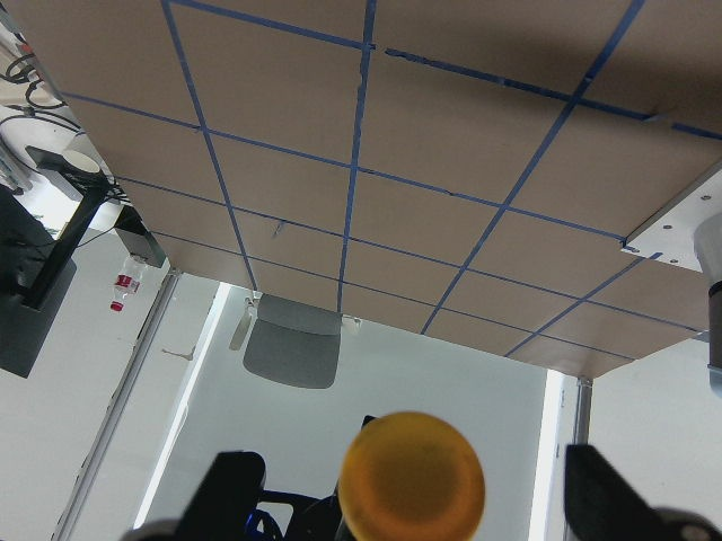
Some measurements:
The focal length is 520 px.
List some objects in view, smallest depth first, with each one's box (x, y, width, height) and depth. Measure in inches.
1. black monitor: [0, 188, 77, 190]; 46.0 in
2. clear plastic bottle: [111, 255, 36, 57]; 57.6 in
3. gray office chair: [243, 294, 99, 95]; 94.4 in

